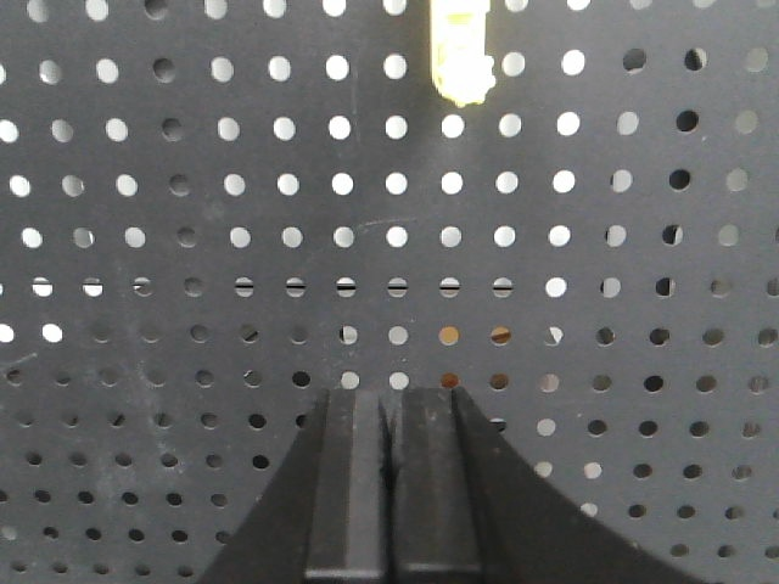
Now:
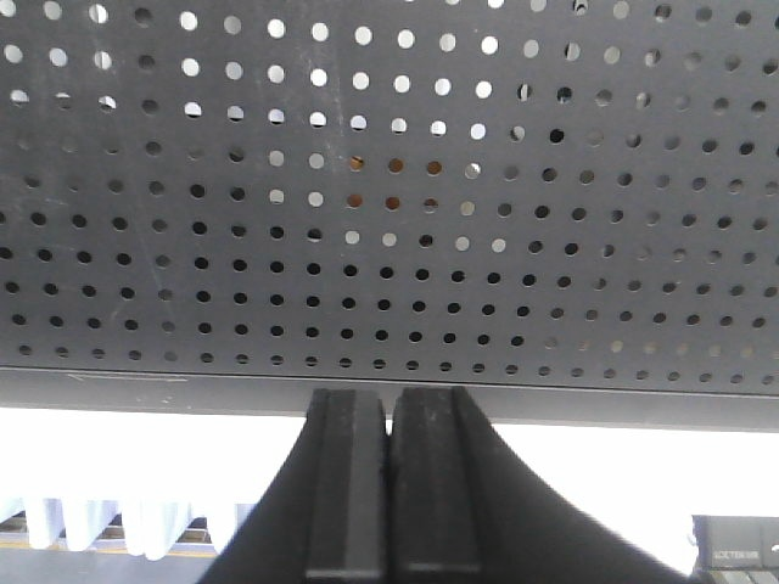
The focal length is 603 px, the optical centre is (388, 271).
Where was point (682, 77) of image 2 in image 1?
out of view
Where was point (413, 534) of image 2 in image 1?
on the gripper
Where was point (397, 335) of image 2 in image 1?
out of view
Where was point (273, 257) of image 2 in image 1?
out of view
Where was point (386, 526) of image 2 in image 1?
on the gripper
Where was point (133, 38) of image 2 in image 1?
[198, 418]
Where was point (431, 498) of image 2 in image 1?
on the gripper
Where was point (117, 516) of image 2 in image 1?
out of view
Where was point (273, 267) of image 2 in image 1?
out of view
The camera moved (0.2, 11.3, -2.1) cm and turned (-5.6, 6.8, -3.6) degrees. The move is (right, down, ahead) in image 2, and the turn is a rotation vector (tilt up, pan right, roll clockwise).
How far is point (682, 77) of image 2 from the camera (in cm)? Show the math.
Match in image 1: out of view, so can't triangulate
Estimated depth ~ 24.1 cm
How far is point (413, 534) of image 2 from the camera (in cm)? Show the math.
Match in image 1: it moves with the camera, so can't triangulate
Estimated depth ~ 7.3 cm
